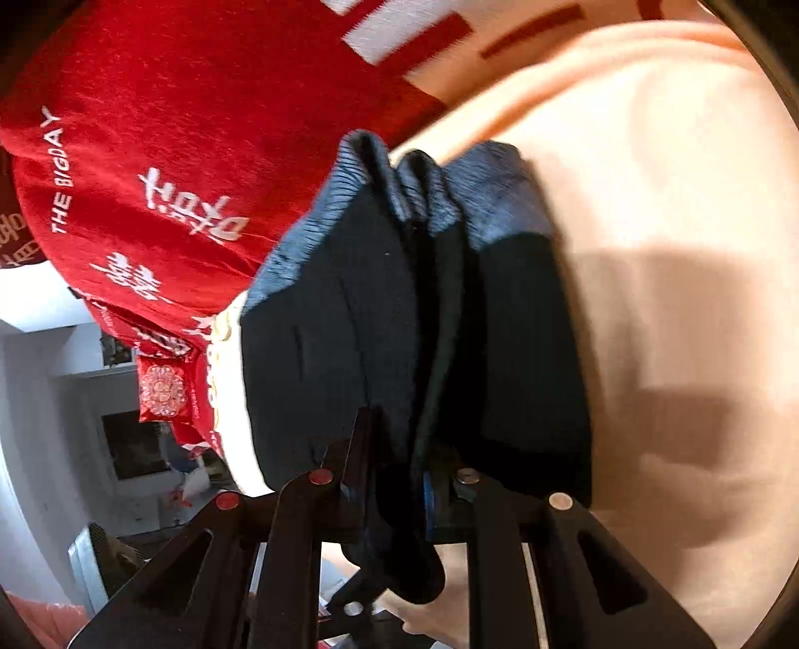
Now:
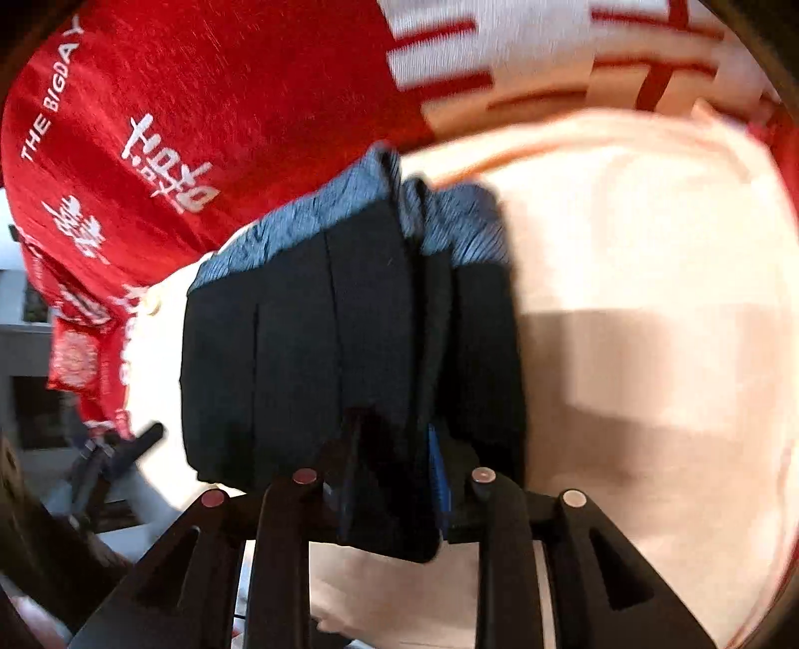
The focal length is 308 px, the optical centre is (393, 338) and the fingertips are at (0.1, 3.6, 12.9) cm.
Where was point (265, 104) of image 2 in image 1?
[252, 128]
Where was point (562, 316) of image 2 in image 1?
[625, 283]
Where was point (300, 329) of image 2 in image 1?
[326, 341]
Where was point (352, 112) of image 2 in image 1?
[339, 106]
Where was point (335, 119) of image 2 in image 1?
[327, 121]
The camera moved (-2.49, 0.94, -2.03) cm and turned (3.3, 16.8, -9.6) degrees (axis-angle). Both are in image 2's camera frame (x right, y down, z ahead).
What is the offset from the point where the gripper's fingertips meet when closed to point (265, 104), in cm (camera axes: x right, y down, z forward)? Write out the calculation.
Match in image 1: (252, 128)
Lens distortion: too large to triangulate
Depth by eye ≈ 15.1 cm
Right of the camera ≈ -8.7 cm
Down from the camera ≈ -15.9 cm
From the fingertips = (right, down, depth) − fingertips = (-8.7, -15.9, 15.1) − (0.1, 3.6, 12.9) = (-8.8, -19.5, 2.2) cm
Between the fingers? no
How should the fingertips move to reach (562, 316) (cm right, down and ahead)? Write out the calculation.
Match in image 1: (625, 283)
Lens distortion: too large to triangulate
Depth by eye ≈ 15.3 cm
Right of the camera ≈ 9.4 cm
Down from the camera ≈ -1.2 cm
From the fingertips = (right, down, depth) − fingertips = (9.4, -1.2, 15.3) − (0.1, 3.6, 12.9) = (9.3, -4.8, 2.4) cm
Between the fingers? no
